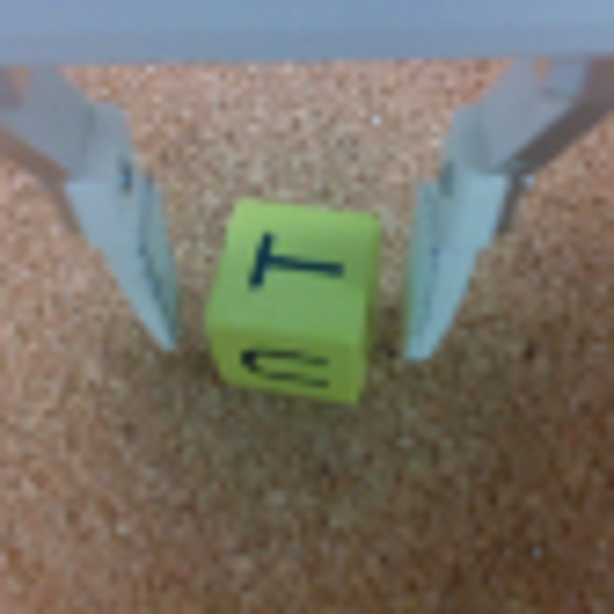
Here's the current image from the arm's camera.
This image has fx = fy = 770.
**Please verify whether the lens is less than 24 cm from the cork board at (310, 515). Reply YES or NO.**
YES

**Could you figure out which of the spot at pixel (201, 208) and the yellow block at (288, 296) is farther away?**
The spot at pixel (201, 208)

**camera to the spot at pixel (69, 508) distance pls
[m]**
0.184 m

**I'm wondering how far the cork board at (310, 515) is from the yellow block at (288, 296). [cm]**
5.1 cm

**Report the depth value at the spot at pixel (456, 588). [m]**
0.169 m

